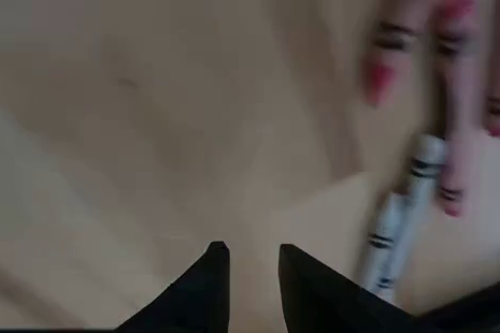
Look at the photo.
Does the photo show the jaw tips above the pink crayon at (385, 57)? No.
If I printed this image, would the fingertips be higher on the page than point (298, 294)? Yes.
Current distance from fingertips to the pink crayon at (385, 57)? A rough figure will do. 7 centimetres away.
